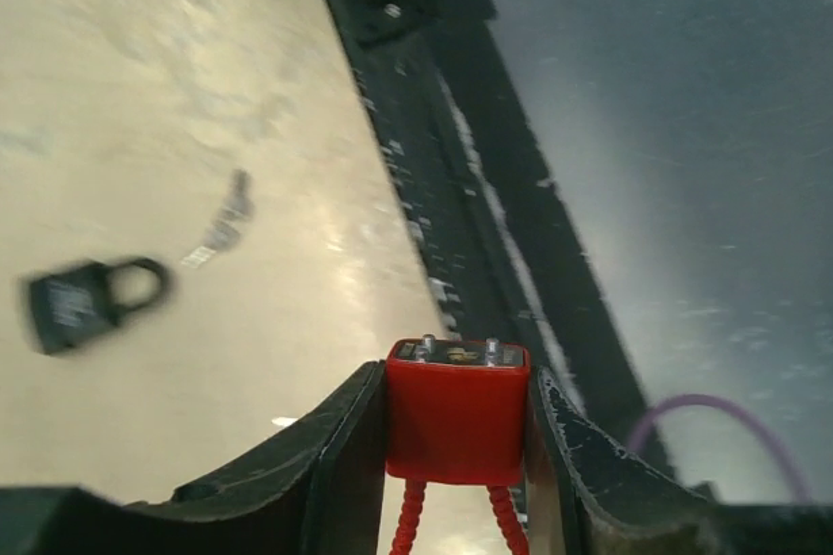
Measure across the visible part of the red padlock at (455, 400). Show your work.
Real size ≈ 3.4 cm
Opposite edges: (451, 484), (459, 342)
Size in pixels = √((459 - 451)² + (484 - 342)²) = 142 px
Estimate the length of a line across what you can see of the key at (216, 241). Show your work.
Real size ≈ 4.1 cm
Opposite edges: (191, 267), (232, 226)
Size in pixels = √((232 - 191)² + (267 - 226)²) = 58 px
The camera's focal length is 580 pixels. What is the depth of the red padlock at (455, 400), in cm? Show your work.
Depth = focal length · real size / size in pixels = 580 · 3.4 / 142 = 13.9 cm
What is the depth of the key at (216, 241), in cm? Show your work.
Depth = focal length · real size / size in pixels = 580 · 4.1 / 58 = 41.0 cm
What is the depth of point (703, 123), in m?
0.445
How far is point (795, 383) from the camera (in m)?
0.402
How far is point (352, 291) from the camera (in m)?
0.422
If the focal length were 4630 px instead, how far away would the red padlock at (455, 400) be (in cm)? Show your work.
Depth = focal length · real size / size in pixels = 4630 · 3.4 / 142 = 110.9 cm
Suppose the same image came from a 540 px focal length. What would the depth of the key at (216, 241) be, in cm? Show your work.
Depth = focal length · real size / size in pixels = 540 · 4.1 / 58 = 38.2 cm
